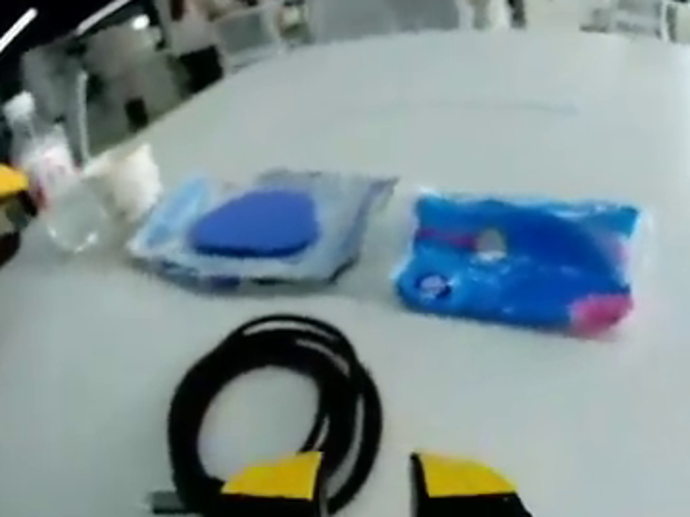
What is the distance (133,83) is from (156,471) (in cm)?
437.8

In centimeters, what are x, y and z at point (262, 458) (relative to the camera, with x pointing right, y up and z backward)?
(-3.6, -8.6, -15.9)

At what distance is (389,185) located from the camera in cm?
27.0

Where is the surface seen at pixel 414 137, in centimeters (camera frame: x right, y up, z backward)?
(6.6, 11.6, -37.5)

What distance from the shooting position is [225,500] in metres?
0.080

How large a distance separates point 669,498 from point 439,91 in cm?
48.6

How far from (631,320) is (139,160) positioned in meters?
0.358

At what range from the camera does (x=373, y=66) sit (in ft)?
2.154

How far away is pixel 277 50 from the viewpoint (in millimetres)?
2660

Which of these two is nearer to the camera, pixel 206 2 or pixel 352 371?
pixel 352 371

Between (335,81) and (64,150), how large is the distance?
1.416ft

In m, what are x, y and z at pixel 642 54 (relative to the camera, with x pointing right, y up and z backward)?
(0.555, 0.391, -0.544)

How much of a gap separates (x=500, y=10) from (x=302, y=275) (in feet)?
9.041

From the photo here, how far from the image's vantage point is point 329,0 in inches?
40.15

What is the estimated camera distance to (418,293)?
0.209 meters

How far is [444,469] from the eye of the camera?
3.54 inches

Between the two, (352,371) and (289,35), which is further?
(289,35)

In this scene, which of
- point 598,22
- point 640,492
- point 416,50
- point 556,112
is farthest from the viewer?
point 598,22

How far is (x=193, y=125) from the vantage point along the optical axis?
0.619 m

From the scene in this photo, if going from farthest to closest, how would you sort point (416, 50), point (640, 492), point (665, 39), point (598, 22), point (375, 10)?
point (598, 22)
point (665, 39)
point (375, 10)
point (416, 50)
point (640, 492)

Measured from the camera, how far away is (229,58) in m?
2.769

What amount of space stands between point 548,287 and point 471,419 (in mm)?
82
